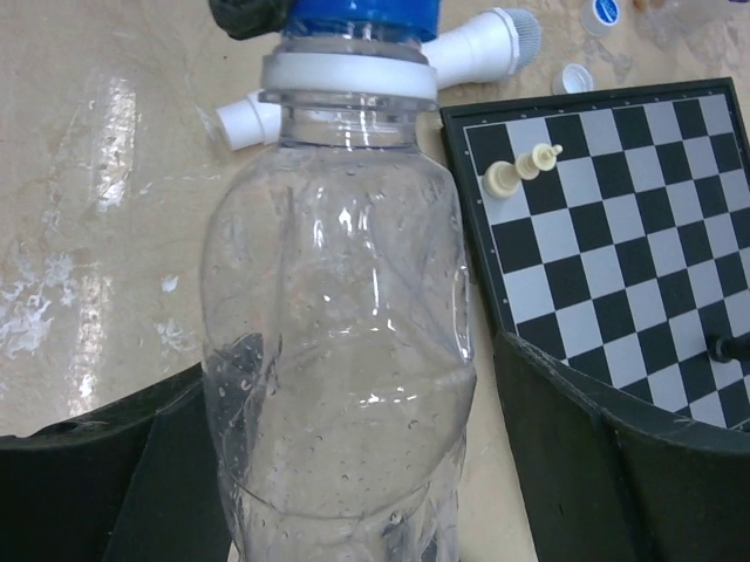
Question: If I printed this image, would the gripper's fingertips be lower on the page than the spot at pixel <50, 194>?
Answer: Yes.

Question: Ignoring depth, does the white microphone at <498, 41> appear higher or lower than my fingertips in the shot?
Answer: The white microphone at <498, 41> is higher in the shot.

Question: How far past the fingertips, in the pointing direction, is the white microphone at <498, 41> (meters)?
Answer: Around 0.244 m forward.

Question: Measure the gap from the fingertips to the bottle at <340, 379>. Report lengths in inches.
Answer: The gap is 3.2 in.

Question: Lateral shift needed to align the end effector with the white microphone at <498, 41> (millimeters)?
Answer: 78 mm right, approximately.

